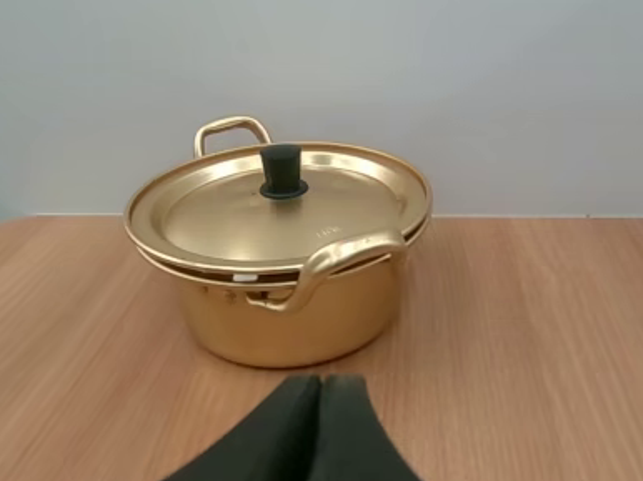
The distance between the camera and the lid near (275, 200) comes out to 361 millimeters.
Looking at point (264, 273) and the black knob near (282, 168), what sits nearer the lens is point (264, 273).
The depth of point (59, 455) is 318 millimeters.
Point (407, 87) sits 452 millimeters from the camera.
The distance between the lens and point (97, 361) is 378 millimeters.
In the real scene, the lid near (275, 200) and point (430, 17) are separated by 172 millimeters, point to point.
